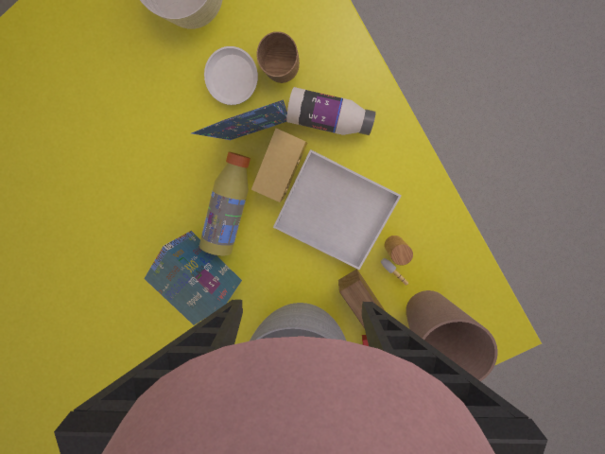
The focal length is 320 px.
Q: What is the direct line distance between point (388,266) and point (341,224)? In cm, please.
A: 8.8
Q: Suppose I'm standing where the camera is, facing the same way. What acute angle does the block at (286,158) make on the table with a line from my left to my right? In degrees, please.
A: 66
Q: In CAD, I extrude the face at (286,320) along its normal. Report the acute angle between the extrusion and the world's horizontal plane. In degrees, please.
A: 2
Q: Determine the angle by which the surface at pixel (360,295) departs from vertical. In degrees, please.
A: 90
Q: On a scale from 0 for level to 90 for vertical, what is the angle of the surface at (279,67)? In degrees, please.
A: 0
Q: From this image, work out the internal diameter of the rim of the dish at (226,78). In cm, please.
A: 6.6
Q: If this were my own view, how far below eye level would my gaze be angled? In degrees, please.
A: 77
